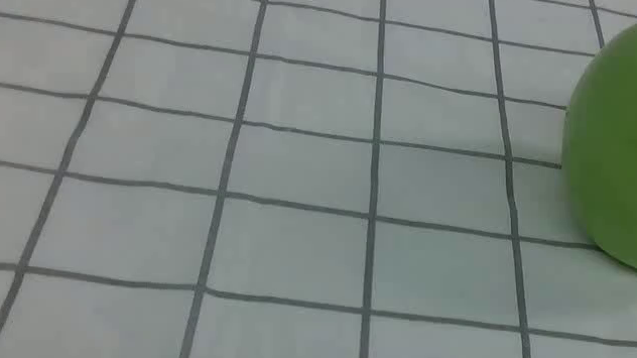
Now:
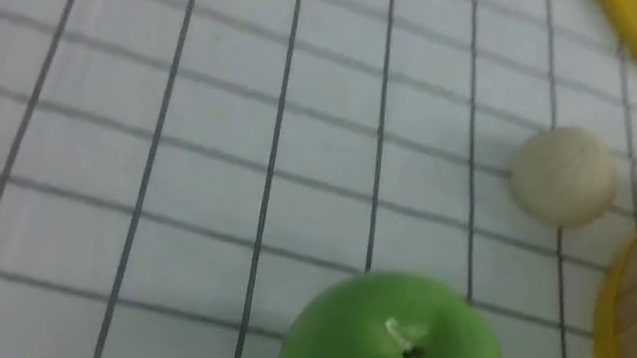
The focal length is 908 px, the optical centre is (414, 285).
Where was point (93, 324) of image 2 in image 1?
[363, 160]
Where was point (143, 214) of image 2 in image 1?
[386, 76]
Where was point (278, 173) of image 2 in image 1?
[503, 42]
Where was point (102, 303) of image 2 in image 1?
[367, 144]
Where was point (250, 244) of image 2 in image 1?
[493, 95]
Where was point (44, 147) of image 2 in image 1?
[283, 31]
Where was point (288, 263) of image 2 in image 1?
[535, 108]
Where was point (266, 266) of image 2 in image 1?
[514, 111]
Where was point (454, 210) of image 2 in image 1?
out of view
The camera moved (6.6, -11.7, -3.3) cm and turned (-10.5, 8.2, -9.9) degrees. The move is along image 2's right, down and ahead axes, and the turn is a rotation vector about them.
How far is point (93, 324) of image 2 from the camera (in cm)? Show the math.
In image 1: (363, 160)
Lens distortion: small
Corrected for the turn = (363, 160) rotated by (10.5, -8.2, 9.9) degrees = (265, -38)
Disparity in y = -38 - 324 = -362 px
Pixels from centre = -38 - 285 = -323 px
Depth = (focal length * move down - pixels from centre * move ahead) / disparity = (908 * (-11.7) - (-323) * (-3.3)) / (-362) = (-10623.6 - 1065.9) / (-362) = -11689.5 / (-362) = 32.3 cm
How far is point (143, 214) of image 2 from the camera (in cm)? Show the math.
In image 1: (386, 76)
Lens distortion: small
Corrected for the turn = (386, 76) rotated by (10.5, -8.2, 9.9) degrees = (303, -126)
Disparity in y = -126 - 214 = -340 px
Pixels from centre = -126 - 285 = -411 px
Depth = (focal length * move down - pixels from centre * move ahead) / disparity = (908 * (-11.7) - (-411) * (-3.3)) / (-340) = (-10623.6 - 1356.3) / (-340) = -11979.9 / (-340) = 35.2 cm
